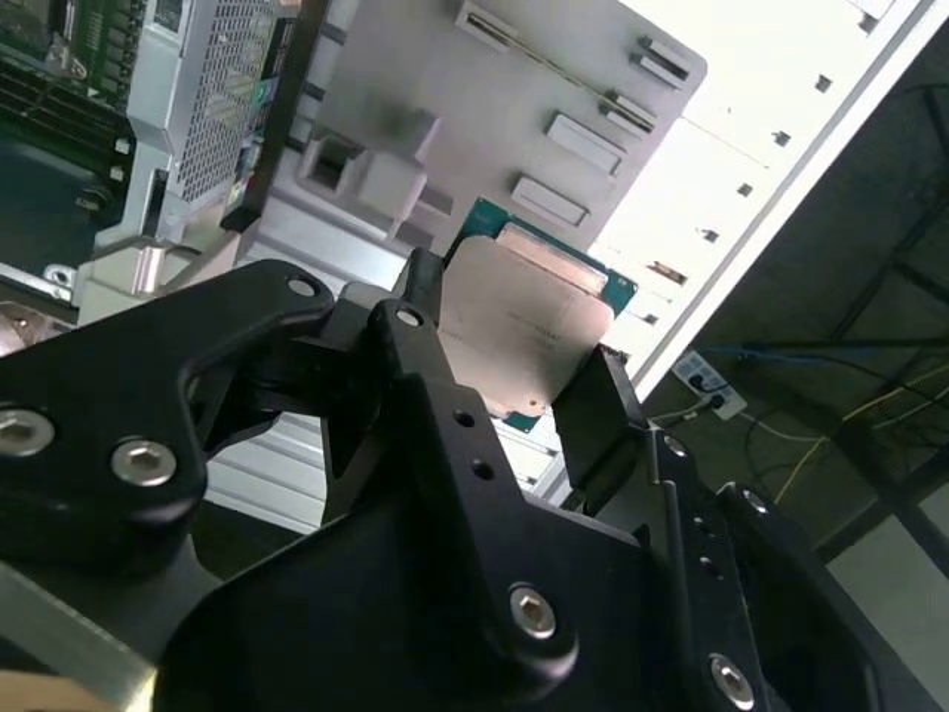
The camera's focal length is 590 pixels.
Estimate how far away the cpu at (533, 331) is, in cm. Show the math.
Physical size: about 4.3 cm
Endpoints: (443, 278), (583, 360)
Size in the image = sqrt((583 - 443)^2 + (360 - 278)^2) = 162 px
Distance from the camera = focal length * physical size / size in the image = 590 * 4.3 / 162 = 15.7 cm
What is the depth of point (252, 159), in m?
0.40
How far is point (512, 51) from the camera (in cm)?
38.1
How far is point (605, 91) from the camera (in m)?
0.39
